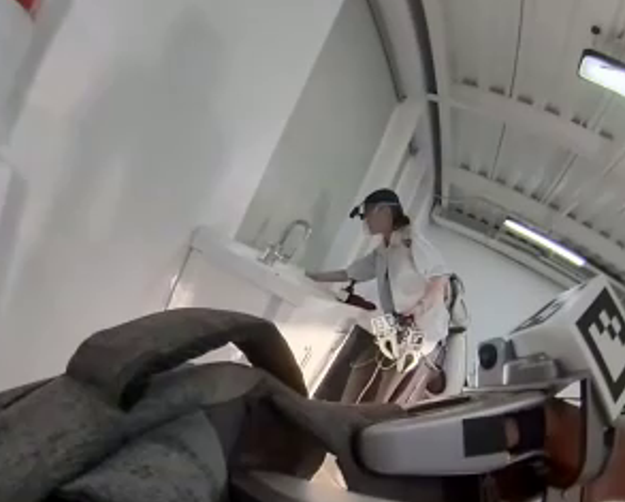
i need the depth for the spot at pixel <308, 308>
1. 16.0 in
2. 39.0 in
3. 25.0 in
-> 2
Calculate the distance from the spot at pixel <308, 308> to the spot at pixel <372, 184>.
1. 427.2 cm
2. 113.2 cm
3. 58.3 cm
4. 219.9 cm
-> 4
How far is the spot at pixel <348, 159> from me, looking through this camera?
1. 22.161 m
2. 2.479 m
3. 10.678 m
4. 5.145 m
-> 2
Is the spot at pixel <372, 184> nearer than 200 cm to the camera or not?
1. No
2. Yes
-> 1
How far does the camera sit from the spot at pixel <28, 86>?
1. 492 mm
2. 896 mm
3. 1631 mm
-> 1
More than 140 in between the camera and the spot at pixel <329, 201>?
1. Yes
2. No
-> 2
